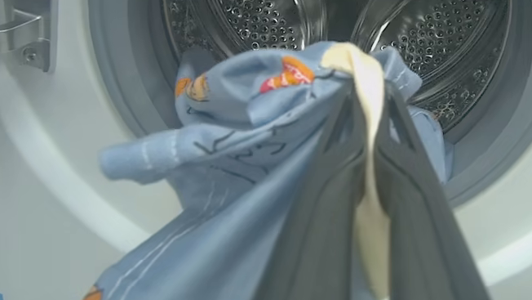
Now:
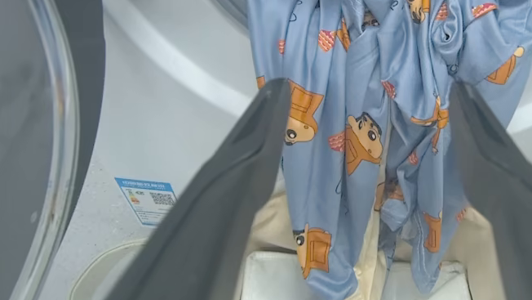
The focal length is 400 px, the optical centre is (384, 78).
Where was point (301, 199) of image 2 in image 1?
out of view
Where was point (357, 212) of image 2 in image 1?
out of view
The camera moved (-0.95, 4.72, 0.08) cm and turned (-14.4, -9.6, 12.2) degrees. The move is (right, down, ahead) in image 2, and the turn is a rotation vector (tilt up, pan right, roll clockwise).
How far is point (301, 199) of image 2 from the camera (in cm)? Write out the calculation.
Same point in image 1: out of view, so can't triangulate
Depth ≈ 33.5 cm
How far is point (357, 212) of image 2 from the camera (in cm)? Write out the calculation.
Same point in image 1: out of view, so can't triangulate
Depth ≈ 35.7 cm
